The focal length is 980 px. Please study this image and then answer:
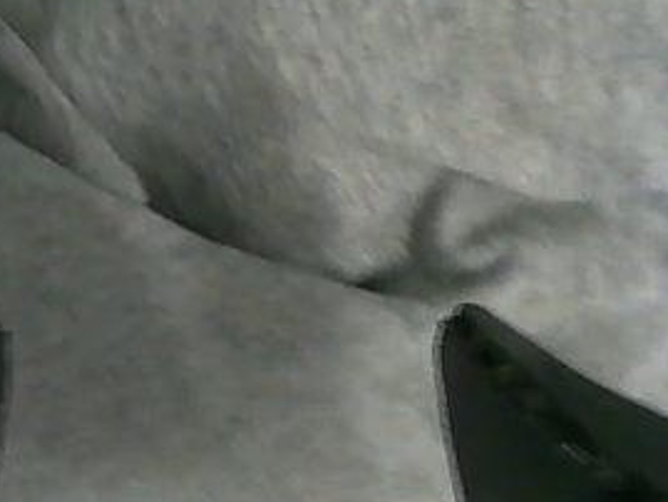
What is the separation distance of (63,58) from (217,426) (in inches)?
2.84

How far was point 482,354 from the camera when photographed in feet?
0.424

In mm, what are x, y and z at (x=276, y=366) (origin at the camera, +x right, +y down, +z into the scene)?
(-11, 21, 182)

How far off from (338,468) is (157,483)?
0.034 metres

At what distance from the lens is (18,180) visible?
0.549ft

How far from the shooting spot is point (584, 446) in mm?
95

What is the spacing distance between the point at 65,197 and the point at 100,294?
0.018 meters

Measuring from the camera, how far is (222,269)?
177mm

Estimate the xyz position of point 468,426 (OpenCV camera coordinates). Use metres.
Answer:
(0.018, 0.023, 0.136)

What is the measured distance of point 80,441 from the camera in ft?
0.583

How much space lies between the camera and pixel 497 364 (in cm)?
12.2

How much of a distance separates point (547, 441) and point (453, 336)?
0.042 m

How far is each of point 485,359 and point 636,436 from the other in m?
0.032

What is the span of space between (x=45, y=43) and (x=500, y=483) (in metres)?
0.105

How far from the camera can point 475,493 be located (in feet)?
0.435

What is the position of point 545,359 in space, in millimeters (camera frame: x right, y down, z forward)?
(25, 13, 121)

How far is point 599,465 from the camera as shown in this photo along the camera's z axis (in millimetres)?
91

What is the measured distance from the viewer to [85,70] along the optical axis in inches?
6.57
